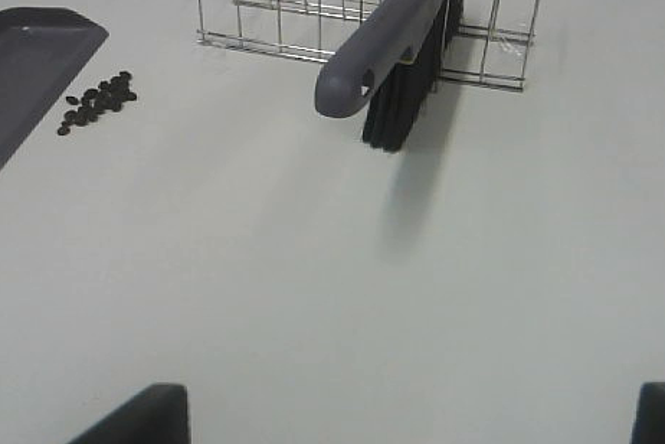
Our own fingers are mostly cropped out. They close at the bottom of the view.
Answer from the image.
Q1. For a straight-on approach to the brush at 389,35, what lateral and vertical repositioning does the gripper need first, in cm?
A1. left by 0.6, up by 3.5

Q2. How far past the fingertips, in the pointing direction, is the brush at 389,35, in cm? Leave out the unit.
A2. 36.5

